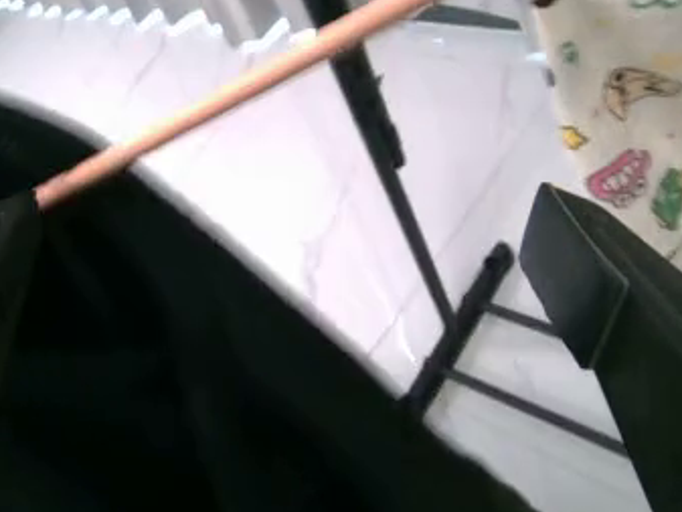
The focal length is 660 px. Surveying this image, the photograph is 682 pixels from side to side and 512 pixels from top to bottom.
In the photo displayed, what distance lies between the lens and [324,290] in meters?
1.349

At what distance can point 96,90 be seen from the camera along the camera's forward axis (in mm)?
2140

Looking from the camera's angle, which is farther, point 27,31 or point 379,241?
point 27,31

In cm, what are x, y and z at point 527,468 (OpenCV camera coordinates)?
(27.2, 31.7, 104.8)

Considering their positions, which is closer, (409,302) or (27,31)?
(409,302)

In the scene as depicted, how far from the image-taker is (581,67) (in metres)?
0.411

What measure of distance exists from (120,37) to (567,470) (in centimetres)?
203.5

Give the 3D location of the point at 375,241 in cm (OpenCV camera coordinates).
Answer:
(6.5, -3.1, 138.2)

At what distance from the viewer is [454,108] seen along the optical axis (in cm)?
153.1

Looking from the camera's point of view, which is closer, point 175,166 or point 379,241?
point 379,241

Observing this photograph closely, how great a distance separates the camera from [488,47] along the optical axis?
5.237ft

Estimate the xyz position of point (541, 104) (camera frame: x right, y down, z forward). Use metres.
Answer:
(0.417, -0.324, 1.452)

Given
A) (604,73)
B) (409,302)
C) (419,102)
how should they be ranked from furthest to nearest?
(419,102) > (409,302) > (604,73)

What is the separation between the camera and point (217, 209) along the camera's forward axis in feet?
5.239

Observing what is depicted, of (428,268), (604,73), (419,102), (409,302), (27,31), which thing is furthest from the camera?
(27,31)

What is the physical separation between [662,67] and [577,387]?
0.758m

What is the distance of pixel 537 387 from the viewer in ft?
3.654

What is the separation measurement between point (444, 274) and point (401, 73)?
1.993 ft

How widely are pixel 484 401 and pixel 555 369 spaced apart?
122 mm

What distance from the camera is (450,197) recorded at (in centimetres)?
139.4

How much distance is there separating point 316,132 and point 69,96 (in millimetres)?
1078

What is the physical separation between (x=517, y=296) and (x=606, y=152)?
30.64 inches

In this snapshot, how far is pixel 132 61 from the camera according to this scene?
2.161 meters
